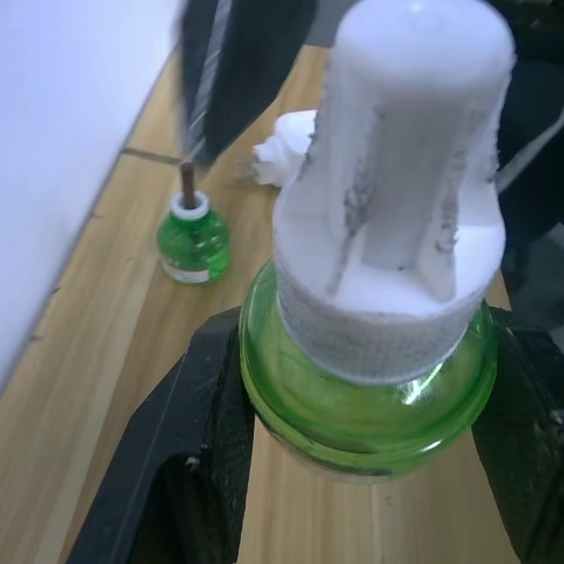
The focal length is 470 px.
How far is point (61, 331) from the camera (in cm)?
29.0
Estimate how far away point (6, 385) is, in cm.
26.7
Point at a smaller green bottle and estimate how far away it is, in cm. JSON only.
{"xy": [193, 234], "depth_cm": 28.0}
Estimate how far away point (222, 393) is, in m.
0.063
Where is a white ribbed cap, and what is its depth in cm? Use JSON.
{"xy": [388, 243], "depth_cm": 5.3}
